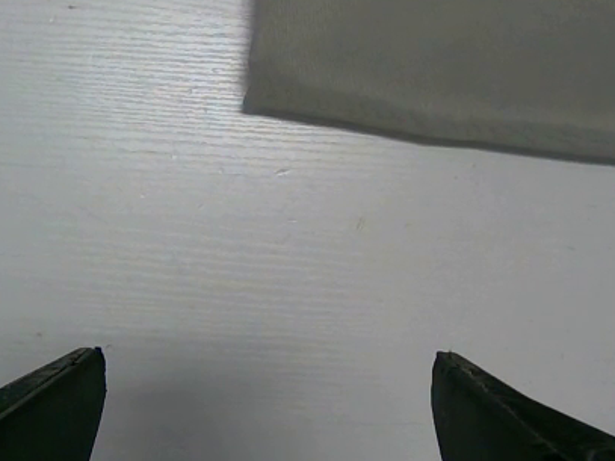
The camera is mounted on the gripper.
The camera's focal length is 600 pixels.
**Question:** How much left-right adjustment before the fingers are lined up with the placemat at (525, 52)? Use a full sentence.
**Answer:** I need to move sideways to line up with the placemat at (525, 52), and the move is 12.6 cm to the right.

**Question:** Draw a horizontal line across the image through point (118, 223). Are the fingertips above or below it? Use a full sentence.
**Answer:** The fingertips appear below point (118, 223) in the image.

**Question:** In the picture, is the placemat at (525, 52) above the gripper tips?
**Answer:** Yes.

